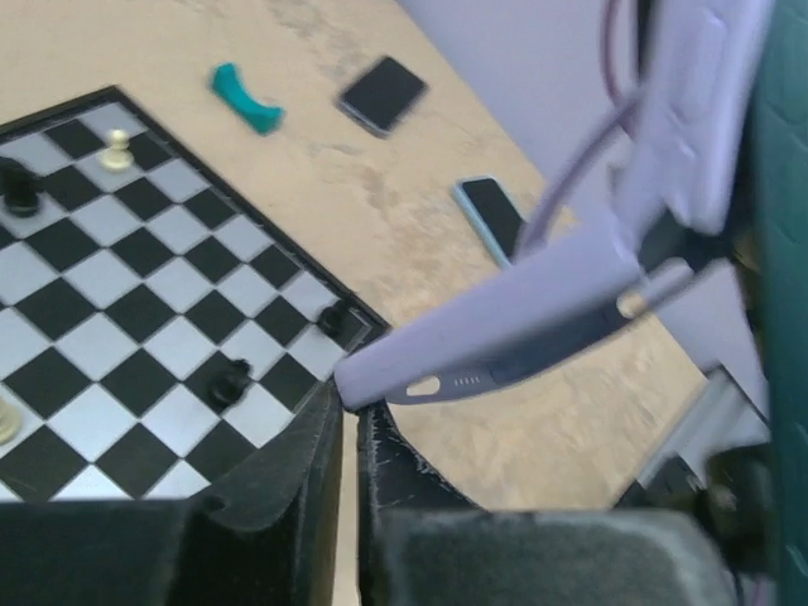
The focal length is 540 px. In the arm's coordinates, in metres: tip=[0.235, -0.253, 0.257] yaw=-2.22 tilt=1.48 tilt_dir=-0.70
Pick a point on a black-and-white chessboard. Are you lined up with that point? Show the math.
Black-and-white chessboard: at (81, 308)
Spot straight below the gripper: (202, 555)
Gap right in the picture ≈ -0.104 m
Gap up in the picture ≈ 0.138 m
Picture right, in the arm's axes = (cos(yaw), sin(yaw)) = (cos(-2.22), sin(-2.22)) = (-0.605, -0.797)
Picture up, in the arm's axes = (-sin(yaw), cos(yaw)) = (0.797, -0.605)
Move = gap right × picture right + gap up × picture up = -0.104 × (-0.605, -0.797) + 0.138 × (0.797, -0.605) = (0.173, -0.001) m
New position = tip + move = (0.235, -0.253) + (0.173, -0.001) = (0.408, -0.254) m
Distance to move = √(0.173² + (-0.001)²) = 0.173 m
Lined up (within 0.02 m)? 0.173 ≥ 0.02, so no
